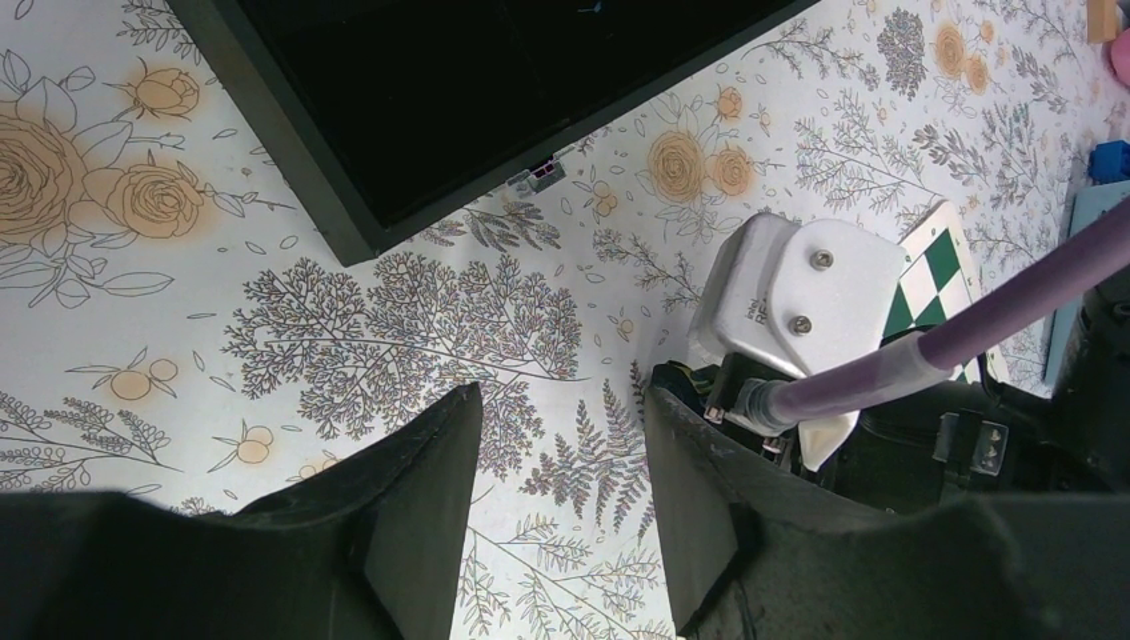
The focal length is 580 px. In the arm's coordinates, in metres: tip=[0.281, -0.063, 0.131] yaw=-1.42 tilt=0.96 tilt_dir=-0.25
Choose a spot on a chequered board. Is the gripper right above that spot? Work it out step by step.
Chequered board: at (940, 283)
Spot straight below the gripper: (430, 362)
Gap right in the picture ~ 0.395 m
Gap up in the picture ~ 0.046 m
Picture right, in the arm's axes = (cos(yaw), sin(yaw)) = (cos(-1.42), sin(-1.42)) = (0.150, -0.989)
Picture up, in the arm's axes = (-sin(yaw), cos(yaw)) = (0.989, 0.150)
Move = gap right * picture right + gap up * picture up = 0.395 * (0.150, -0.989) + 0.046 * (0.989, 0.150) = (0.105, -0.384) m
Goal = tip + move = (0.281, -0.063) + (0.105, -0.384) = (0.386, -0.447) m
Distance to move = sqrt(0.105**2 + (-0.384)**2) = 0.398 m
Lined up (within 0.02 m)? 0.398 >= 0.02, so no
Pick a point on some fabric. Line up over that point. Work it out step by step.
Fabric: at (213, 359)
Spot straight below the gripper: (430, 362)
Gap right in the picture ~ -0.083 m
Gap up in the picture ~ 0.005 m
Picture right, in the arm's axes = (cos(yaw), sin(yaw)) = (cos(-1.42), sin(-1.42)) = (0.150, -0.989)
Picture up, in the arm's axes = (-sin(yaw), cos(yaw)) = (0.989, 0.150)
Move = gap right * picture right + gap up * picture up = -0.083 * (0.150, -0.989) + 0.005 * (0.989, 0.150) = (-0.008, 0.083) m
Goal = tip + move = (0.281, -0.063) + (-0.008, 0.083) = (0.273, 0.020) m
Distance to move = sqrt((-0.008)**2 + 0.083**2) = 0.083 m
Already lined up (within 0.02 m)? 0.083 >= 0.02, so no
